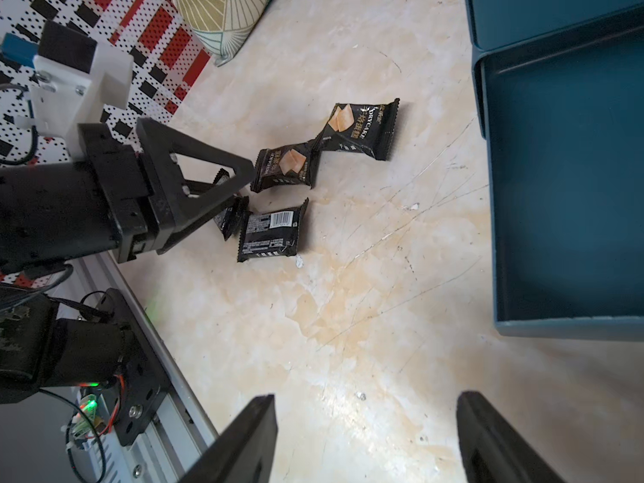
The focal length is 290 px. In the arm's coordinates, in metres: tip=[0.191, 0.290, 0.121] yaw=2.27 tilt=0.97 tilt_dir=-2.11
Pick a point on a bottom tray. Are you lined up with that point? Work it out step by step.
Bottom tray: pixel (615, 178)
Spot straight below the gripper: (436, 407)
Gap right in the picture ≈ 0.126 m
Gap up in the picture ≈ 0.122 m
Picture right, in the arm's axes = (cos(yaw), sin(yaw)) = (cos(2.27), sin(2.27)) = (-0.644, 0.765)
Picture up, in the arm's axes = (-sin(yaw), cos(yaw)) = (-0.765, -0.644)
Move = gap right · picture right + gap up · picture up = 0.126 · (-0.644, 0.765) + 0.122 · (-0.765, -0.644) = (-0.174, 0.018) m
Goal = tip + move = (0.191, 0.290) + (-0.174, 0.018) = (0.017, 0.308) m
Distance to move = √((-0.174)² + 0.018²) = 0.175 m
Lined up (within 0.02 m)? 0.175 ≥ 0.02, so no
